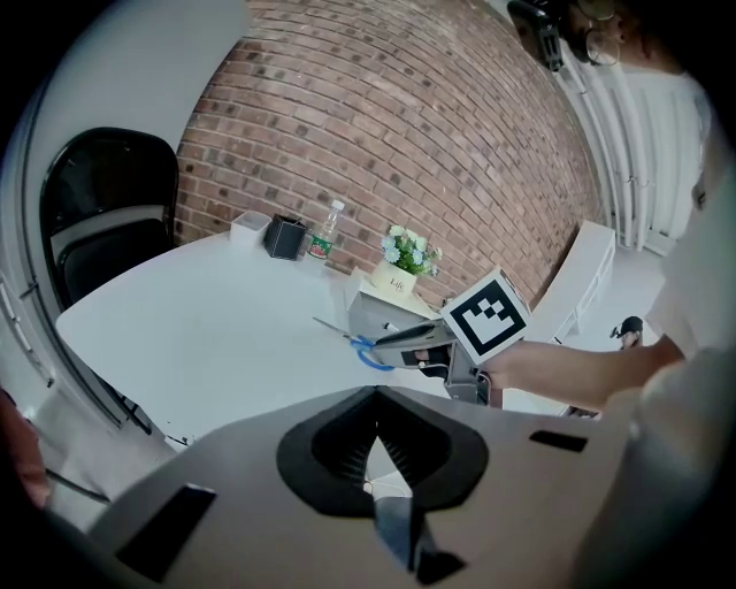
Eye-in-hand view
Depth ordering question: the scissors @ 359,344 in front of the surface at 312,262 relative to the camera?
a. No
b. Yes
b.

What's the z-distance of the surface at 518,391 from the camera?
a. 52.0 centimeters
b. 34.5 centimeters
a.

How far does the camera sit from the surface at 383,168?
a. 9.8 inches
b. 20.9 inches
b.

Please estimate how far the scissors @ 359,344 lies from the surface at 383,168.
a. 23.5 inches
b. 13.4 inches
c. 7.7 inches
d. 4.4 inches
a.

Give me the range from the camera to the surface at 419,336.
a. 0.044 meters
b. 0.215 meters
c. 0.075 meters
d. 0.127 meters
b.

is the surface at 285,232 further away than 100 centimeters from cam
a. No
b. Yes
a.

